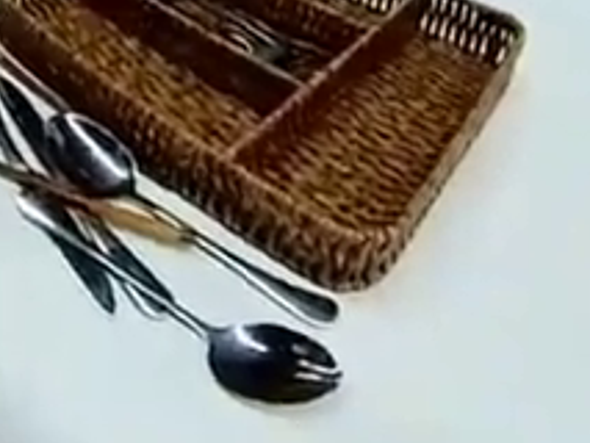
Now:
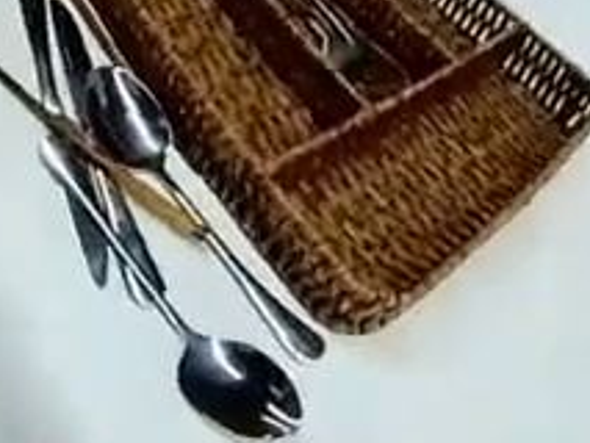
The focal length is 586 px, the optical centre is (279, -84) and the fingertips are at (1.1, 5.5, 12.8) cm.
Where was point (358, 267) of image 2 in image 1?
[342, 231]
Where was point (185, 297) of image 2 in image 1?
[192, 297]
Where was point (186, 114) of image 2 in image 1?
[142, 139]
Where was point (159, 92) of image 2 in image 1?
[111, 125]
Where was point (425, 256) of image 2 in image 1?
[400, 201]
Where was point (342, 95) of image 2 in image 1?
[277, 83]
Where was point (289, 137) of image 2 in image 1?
[240, 131]
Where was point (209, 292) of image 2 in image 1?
[212, 287]
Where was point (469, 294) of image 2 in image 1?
[454, 234]
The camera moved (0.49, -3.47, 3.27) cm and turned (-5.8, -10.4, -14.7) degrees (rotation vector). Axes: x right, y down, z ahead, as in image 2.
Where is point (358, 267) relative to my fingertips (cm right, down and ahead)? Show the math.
In image 1: (342, 231)
Lens distortion: too large to triangulate
Estimated depth ≈ 28.1 cm
Right of the camera ≈ 4.4 cm
Down from the camera ≈ 19.5 cm
From the fingertips = (right, down, depth) − fingertips = (4.4, 19.5, 28.1) − (1.1, 5.5, 12.8) = (3.3, 14.0, 15.3) cm
Would the fingertips close on that exact spot? no
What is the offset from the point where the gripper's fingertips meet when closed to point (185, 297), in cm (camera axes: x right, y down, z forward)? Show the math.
In image 1: (192, 297)
Lens distortion: too large to triangulate
Estimated depth ≈ 25.4 cm
Right of the camera ≈ -4.9 cm
Down from the camera ≈ 19.8 cm
From the fingertips = (right, down, depth) − fingertips = (-4.9, 19.8, 25.4) − (1.1, 5.5, 12.8) = (-6.0, 14.3, 12.6) cm
Would the fingertips close on that exact spot? no
